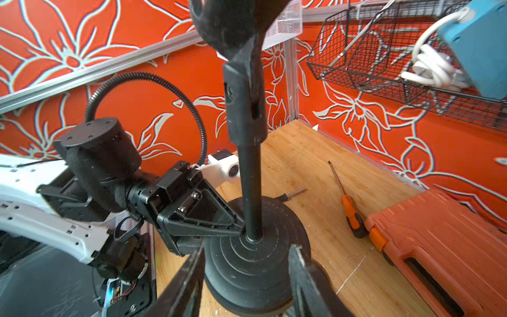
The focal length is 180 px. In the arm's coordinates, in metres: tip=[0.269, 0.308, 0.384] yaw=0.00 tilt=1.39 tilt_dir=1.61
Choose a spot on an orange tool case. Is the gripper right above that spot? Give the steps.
Orange tool case: at (438, 247)
Where the gripper would land: (268, 306)
Gap right in the picture ~ 0.306 m
Gap up in the picture ~ 0.127 m
Picture right, in the arm's axes = (cos(yaw), sin(yaw)) = (cos(0.00), sin(0.00)) = (1.000, 0.000)
Picture up, in the arm's axes = (-sin(yaw), cos(yaw)) = (0.000, 1.000)
Move = gap right * picture right + gap up * picture up = 0.306 * (1.000, 0.000) + 0.127 * (0.000, 1.000) = (0.306, 0.127) m
Goal = tip + move = (0.269, 0.308) + (0.306, 0.127) = (0.575, 0.435) m
Distance to move = sqrt(0.306**2 + 0.127**2) = 0.331 m
Lined up (within 0.02 m)? 0.331 >= 0.02, so no
